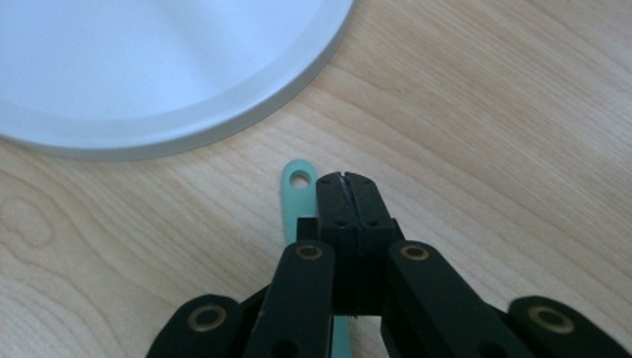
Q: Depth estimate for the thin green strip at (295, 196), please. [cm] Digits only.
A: 12.7
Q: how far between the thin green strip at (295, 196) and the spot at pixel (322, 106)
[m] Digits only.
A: 0.041
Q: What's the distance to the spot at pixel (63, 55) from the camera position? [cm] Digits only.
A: 13.0
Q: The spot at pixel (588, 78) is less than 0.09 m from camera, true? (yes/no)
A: no
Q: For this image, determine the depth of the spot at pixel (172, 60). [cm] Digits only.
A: 13.2
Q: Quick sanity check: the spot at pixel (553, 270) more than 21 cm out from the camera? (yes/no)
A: no
